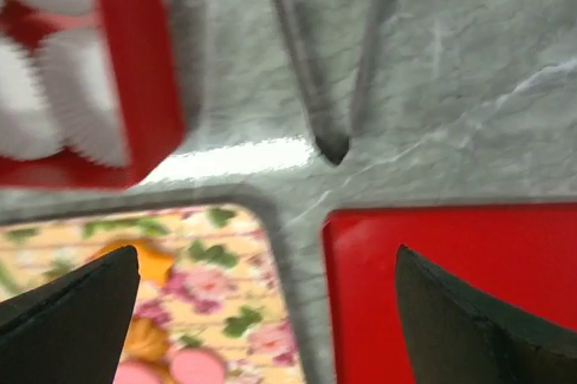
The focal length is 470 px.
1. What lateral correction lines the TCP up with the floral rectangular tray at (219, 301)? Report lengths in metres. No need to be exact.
Left 0.04 metres
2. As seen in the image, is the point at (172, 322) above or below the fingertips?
Below
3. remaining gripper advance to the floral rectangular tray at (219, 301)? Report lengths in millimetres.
~81 millimetres
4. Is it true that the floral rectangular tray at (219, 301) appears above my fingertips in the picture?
No
